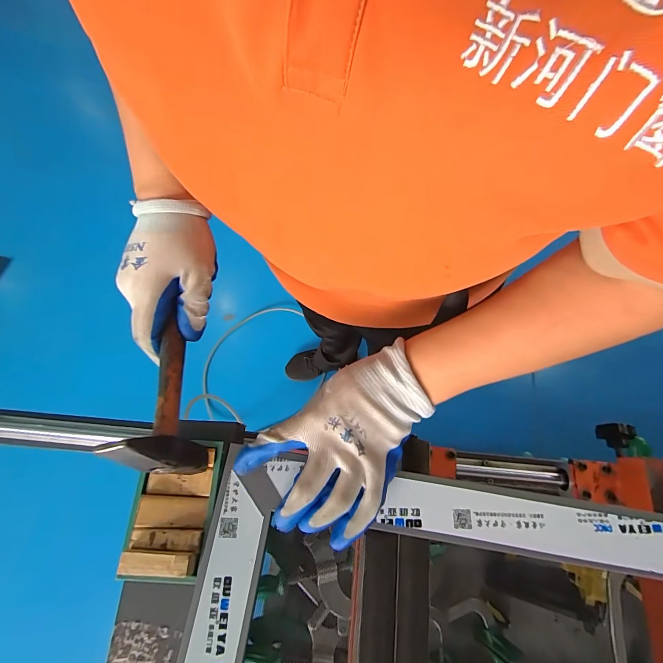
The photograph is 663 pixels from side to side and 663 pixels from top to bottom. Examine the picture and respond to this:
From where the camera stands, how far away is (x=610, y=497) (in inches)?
16.91

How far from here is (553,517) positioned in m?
0.303

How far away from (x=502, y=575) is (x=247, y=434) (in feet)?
1.954

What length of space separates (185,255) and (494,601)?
849 millimetres

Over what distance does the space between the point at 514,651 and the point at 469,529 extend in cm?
46.7

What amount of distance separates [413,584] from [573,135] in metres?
0.350

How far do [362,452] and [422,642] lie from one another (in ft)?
0.571

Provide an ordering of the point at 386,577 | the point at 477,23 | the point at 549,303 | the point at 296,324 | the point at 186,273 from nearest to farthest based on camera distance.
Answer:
the point at 477,23, the point at 549,303, the point at 186,273, the point at 386,577, the point at 296,324

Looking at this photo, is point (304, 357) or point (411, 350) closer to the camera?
point (411, 350)

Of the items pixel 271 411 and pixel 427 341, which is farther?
pixel 271 411

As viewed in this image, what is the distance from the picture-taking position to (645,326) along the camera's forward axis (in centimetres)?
25.0

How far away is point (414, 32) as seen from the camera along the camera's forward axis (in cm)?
12.7

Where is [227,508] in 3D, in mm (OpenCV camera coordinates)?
(-91, 155, 306)

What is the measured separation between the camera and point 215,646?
0.271m

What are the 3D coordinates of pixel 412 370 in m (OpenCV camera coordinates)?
(0.069, 0.033, 0.294)

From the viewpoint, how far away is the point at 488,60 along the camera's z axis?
12.3 centimetres

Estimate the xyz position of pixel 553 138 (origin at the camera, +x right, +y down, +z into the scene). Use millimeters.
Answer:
(78, -68, 123)

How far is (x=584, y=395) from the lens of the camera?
1601 mm

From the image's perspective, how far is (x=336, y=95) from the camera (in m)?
0.153

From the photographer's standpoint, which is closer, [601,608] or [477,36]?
[477,36]

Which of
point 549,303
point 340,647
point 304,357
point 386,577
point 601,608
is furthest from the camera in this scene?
point 304,357

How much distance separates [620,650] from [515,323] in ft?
2.386

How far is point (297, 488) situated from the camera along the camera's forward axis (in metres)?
0.275
